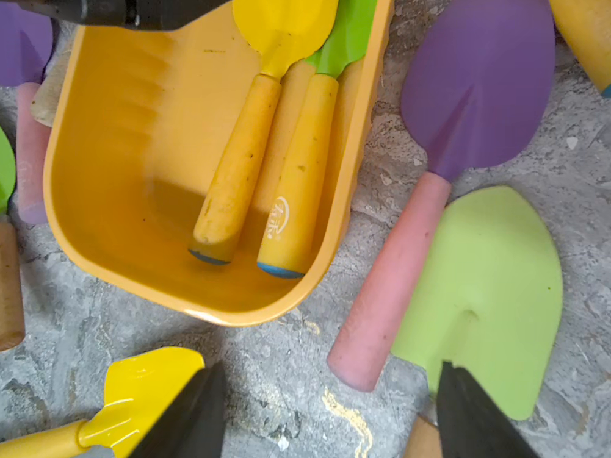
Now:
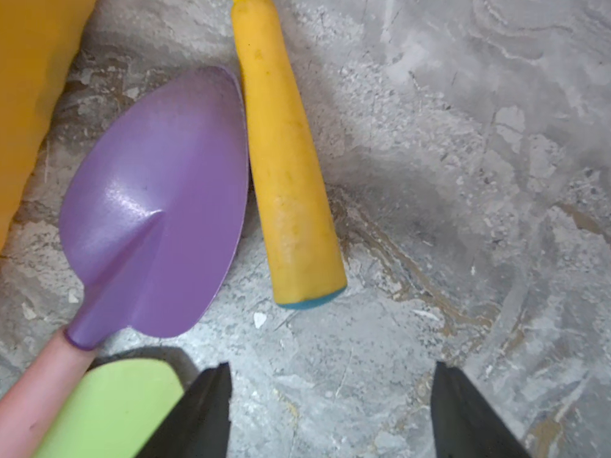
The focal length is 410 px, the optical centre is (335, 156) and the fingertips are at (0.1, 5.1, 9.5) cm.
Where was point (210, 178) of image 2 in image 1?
[519, 34]
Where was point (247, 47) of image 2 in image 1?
out of view
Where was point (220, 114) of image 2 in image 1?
out of view
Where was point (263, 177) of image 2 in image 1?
[571, 5]
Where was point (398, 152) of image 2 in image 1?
out of view
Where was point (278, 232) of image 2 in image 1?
[598, 31]
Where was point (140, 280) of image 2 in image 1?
[471, 128]
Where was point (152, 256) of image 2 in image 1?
[478, 108]
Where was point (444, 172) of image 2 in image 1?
out of view
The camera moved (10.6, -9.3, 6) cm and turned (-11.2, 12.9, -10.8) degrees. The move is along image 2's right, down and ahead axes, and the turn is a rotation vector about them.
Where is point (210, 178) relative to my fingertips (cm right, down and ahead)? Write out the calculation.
Match in image 1: (519, 34)
Lens distortion: small
Corrected for the turn = (519, 34) rotated by (11.2, -12.9, 10.8) degrees = (452, -17)
Shift in x = 452 - 210 = 242 px
Pixels from centre = 452 - 335 = 117 px
Depth = (focal length * move right - pixels from centre * move ahead) / shift = (410 * 10.6 - 117 * 6) / 242 = (4346 - 702) / 242 = 3644 / 242 = 15.1 cm
Right of the camera = (x - centre x) * depth / focal length = (210 - 335) * 15.1 / 410 = -4.6 cm
Down from the camera = (y - centre y) * depth / focal length = (178 - 156) * 15.1 / 410 = 0.8 cm
Offset = (right, down, depth) - fingertips = (-4.6, 0.8, 15.1) - (0.1, 5.1, 9.5) = (-4.7, -4.3, 5.6) cm
Is that point where the fingertips would close? no
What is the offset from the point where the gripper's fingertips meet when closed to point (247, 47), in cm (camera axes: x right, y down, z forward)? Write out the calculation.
Match in image 1: out of view, so can't triangulate
Estimated depth ~ 14.7 cm
Right of the camera ~ -3.1 cm
Down from the camera ~ -3.6 cm
Offset = (right, down, depth) - fingertips = (-3.1, -3.6, 14.7) - (0.1, 5.1, 9.5) = (-3.2, -8.7, 5.2) cm
Is that point where the fingertips would close? no
